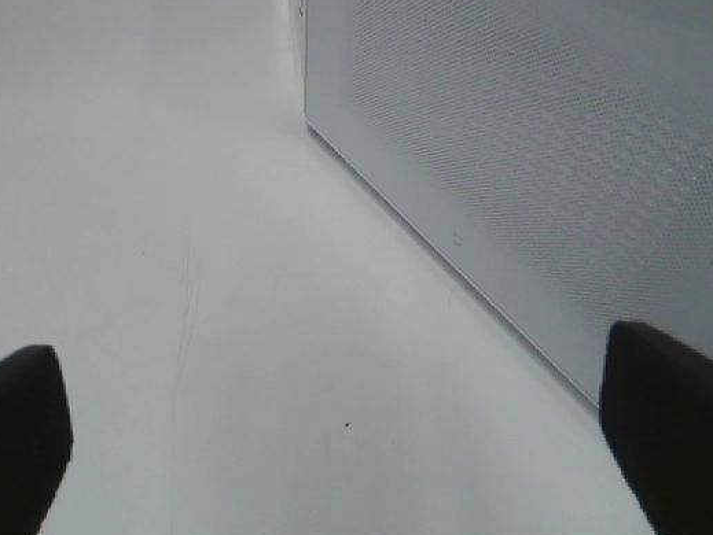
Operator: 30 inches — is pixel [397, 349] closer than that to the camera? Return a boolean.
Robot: true
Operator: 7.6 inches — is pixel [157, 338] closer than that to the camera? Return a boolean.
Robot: false
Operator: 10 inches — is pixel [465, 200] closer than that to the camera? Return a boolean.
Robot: false
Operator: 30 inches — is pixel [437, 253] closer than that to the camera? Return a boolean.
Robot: true
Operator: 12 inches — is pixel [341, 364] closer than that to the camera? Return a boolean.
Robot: false
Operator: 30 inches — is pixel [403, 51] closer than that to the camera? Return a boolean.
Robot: true
